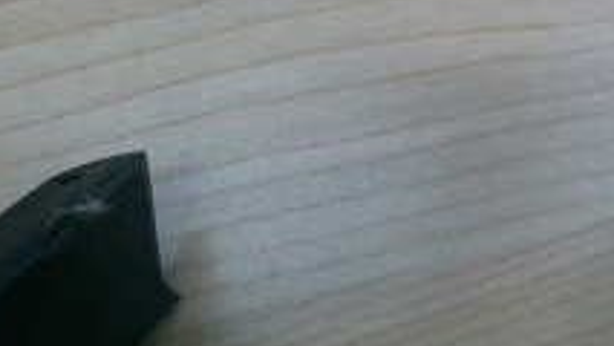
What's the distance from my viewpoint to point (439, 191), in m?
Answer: 0.103 m
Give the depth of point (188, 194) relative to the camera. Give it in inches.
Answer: 4.3 in
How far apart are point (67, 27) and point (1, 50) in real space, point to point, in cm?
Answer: 1.3 cm
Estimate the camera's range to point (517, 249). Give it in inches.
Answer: 3.8 in
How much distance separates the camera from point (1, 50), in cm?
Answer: 12.6 cm
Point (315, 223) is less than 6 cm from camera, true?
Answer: No
